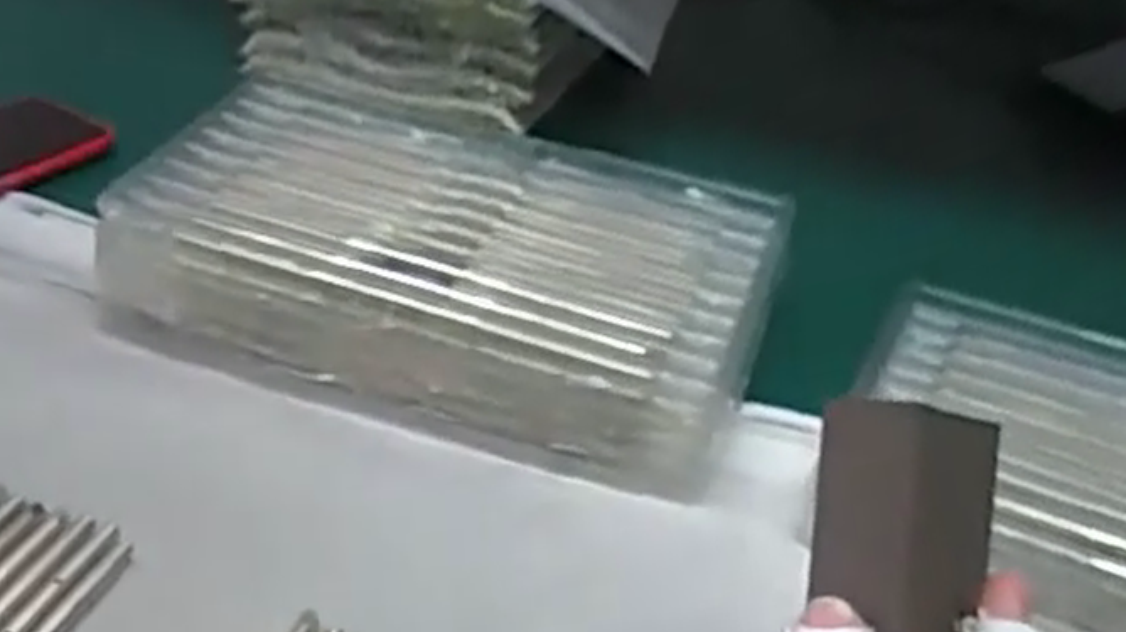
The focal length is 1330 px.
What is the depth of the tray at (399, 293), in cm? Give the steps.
Opposite edges: (102, 196), (754, 354)
True size ≈ 31.2 cm
Apparent size = √((754 - 102)² + (354 - 196)²) = 671 px
Depth = focal length · true size / apparent size = 1330 · 31.2 / 671 = 61.8 cm
